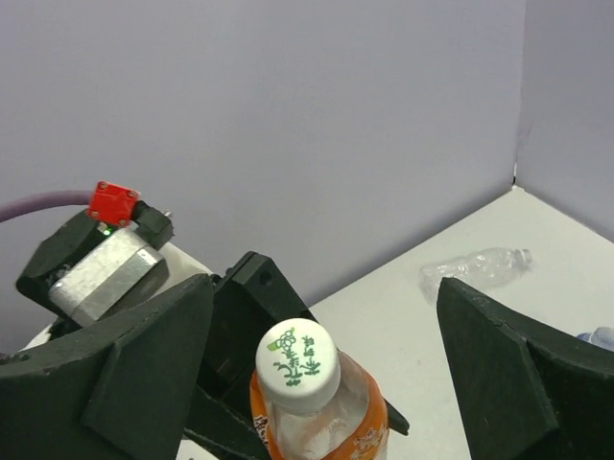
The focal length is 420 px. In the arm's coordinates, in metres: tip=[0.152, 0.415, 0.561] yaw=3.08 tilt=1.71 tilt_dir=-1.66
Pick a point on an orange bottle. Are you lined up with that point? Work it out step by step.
Orange bottle: at (316, 400)
Spot straight below the gripper: (356, 374)
Error right in the picture ≈ -0.011 m
Error up in the picture ≈ -0.026 m
Picture right, in the arm's axes = (cos(yaw), sin(yaw)) = (cos(3.08), sin(3.08)) = (-0.998, 0.062)
Picture up, in the arm's axes = (-sin(yaw), cos(yaw)) = (-0.062, -0.998)
Move = error right * picture right + error up * picture up = -0.011 * (-0.998, 0.062) + (-0.026) * (-0.062, -0.998) = (0.013, 0.025) m
Goal = tip + move = (0.152, 0.415) + (0.013, 0.025) = (0.165, 0.440) m
Distance to move = sqrt(0.013^2 + 0.025^2) = 0.028 m
Lined up (within 0.02 m)? 0.028 >= 0.02, so no
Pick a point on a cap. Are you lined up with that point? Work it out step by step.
Cap: at (296, 354)
Spot straight below the gripper: (356, 374)
Error right in the picture ≈ -0.016 m
Error up in the picture ≈ -0.013 m, ignoring height (the point only appears above the landing spot because of the viewpoint)
Picture right, in the arm's axes = (cos(yaw), sin(yaw)) = (cos(3.08), sin(3.08)) = (-0.998, 0.062)
Picture up, in the arm's axes = (-sin(yaw), cos(yaw)) = (-0.062, -0.998)
Move = error right * picture right + error up * picture up = -0.016 * (-0.998, 0.062) + (-0.013) * (-0.062, -0.998) = (0.017, 0.012) m
Goal = tip + move = (0.152, 0.415) + (0.017, 0.012) = (0.169, 0.427) m
Distance to move = sqrt(0.017^2 + 0.012^2) = 0.021 m
Lined up (within 0.02 m)? 0.021 >= 0.02, so no
